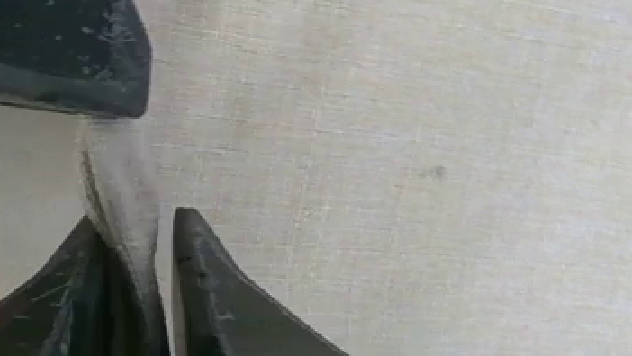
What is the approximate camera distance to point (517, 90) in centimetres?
20.1

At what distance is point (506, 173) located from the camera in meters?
0.204

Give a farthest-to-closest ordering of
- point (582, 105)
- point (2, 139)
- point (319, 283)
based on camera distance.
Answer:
point (582, 105), point (319, 283), point (2, 139)

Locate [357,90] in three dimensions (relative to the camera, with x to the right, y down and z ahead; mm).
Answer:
(9, -20, 180)

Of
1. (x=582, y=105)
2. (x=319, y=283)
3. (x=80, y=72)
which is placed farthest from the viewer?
(x=582, y=105)

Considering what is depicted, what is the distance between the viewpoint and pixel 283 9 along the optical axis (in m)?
0.169

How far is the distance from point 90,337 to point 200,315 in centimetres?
2.2

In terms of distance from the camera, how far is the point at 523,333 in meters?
0.218

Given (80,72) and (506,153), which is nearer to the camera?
(80,72)

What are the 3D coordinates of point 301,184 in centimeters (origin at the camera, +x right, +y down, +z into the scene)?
(-0.4, 0.1, 17.9)

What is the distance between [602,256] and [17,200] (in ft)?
0.503

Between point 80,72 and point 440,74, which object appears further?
point 440,74

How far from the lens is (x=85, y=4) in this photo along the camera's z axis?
0.298 ft

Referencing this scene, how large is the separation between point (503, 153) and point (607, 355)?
0.070 meters

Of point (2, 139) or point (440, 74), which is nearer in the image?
point (2, 139)

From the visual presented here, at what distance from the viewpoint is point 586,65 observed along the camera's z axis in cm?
20.9

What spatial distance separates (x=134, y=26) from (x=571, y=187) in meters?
0.146

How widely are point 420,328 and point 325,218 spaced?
0.040 metres

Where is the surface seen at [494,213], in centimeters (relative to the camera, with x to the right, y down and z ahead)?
(4.2, 0.8, 20.5)

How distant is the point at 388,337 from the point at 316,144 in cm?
5.3

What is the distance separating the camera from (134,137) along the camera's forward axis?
159 millimetres

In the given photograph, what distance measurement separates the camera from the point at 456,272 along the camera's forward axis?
20.4cm

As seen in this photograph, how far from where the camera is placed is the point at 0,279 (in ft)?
0.503
